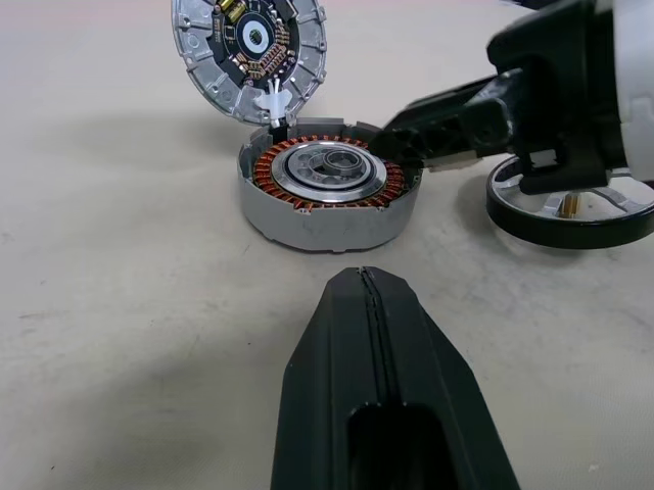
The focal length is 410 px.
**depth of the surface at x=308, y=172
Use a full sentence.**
From where the picture was taken, the surface at x=308, y=172 is about 20.2 cm away.

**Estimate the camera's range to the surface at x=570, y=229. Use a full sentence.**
The surface at x=570, y=229 appears at a camera distance of 17.9 cm.

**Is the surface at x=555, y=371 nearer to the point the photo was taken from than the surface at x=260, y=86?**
Yes

